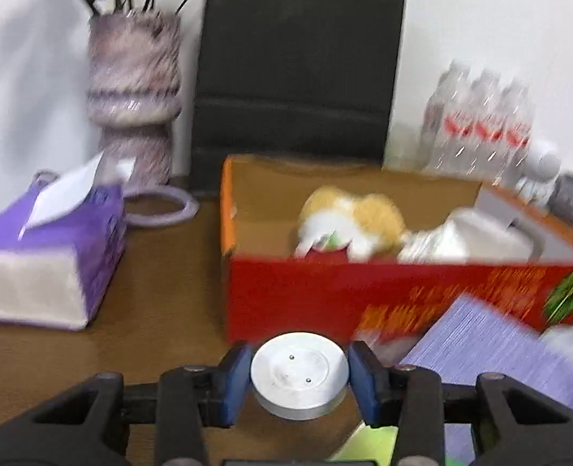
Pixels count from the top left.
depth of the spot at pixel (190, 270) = 0.35 m
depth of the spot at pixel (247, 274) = 0.23 m
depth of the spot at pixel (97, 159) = 0.27 m
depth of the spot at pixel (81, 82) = 0.54 m
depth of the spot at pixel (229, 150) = 0.50 m
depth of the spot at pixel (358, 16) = 0.45 m
